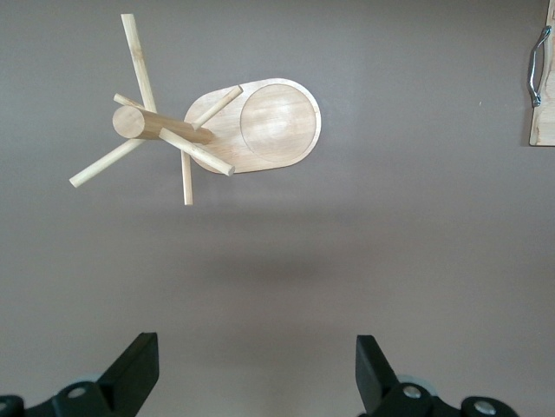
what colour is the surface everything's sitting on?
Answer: plain grey
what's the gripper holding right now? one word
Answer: nothing
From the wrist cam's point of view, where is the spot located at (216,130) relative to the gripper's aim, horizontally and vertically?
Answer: 0.090 m to the left; 0.157 m up.
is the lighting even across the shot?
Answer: Mostly, though there's a soft darker shadow around the middle of the surface.
